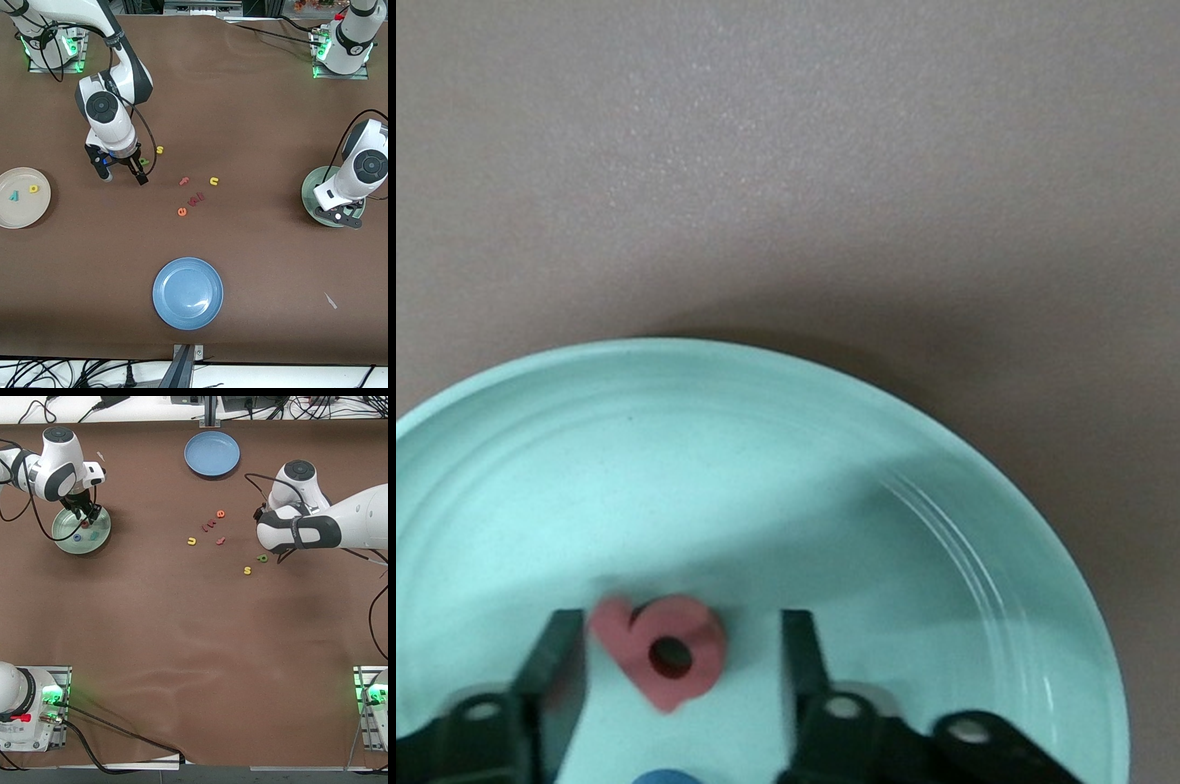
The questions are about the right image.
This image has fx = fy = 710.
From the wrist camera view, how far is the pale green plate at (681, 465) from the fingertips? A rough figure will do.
roughly 4 centimeters
